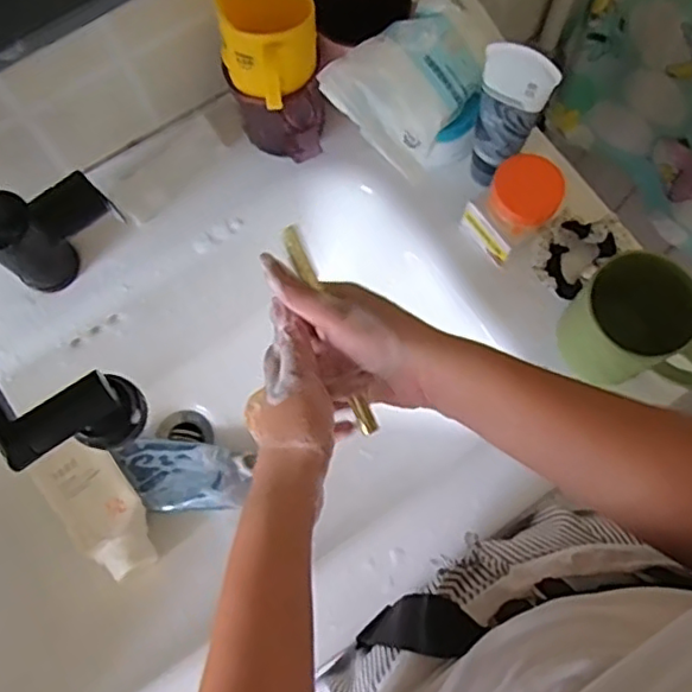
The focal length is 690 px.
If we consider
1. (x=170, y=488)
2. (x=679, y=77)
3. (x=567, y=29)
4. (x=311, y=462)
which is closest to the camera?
(x=311, y=462)

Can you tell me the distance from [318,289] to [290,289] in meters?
0.03

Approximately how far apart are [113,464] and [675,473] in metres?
0.53

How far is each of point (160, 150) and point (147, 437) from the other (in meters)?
0.29

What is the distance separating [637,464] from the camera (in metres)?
0.37

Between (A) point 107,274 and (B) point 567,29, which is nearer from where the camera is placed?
(A) point 107,274

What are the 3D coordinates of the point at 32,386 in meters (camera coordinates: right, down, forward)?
(-0.289, 0.037, 0.649)

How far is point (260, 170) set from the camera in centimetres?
66.6

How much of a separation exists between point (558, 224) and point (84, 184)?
40.3 centimetres

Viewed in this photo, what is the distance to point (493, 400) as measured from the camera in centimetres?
41.0

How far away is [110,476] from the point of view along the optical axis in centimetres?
69.7

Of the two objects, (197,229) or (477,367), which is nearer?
(477,367)

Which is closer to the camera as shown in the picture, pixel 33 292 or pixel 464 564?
pixel 464 564

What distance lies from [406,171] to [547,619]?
0.38m

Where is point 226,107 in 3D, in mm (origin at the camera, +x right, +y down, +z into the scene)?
(-111, -222, 640)

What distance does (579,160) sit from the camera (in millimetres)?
1044

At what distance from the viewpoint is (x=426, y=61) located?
1.806 ft

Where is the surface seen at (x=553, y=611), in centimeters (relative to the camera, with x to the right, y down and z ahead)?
(10.2, 13.0, 34.0)

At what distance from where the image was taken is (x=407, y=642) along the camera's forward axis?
0.40 meters

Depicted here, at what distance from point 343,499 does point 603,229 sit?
0.34 meters

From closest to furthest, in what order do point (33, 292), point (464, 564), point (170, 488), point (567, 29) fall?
point (464, 564)
point (33, 292)
point (170, 488)
point (567, 29)

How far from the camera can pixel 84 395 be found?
419 mm

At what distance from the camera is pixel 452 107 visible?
1.850 feet
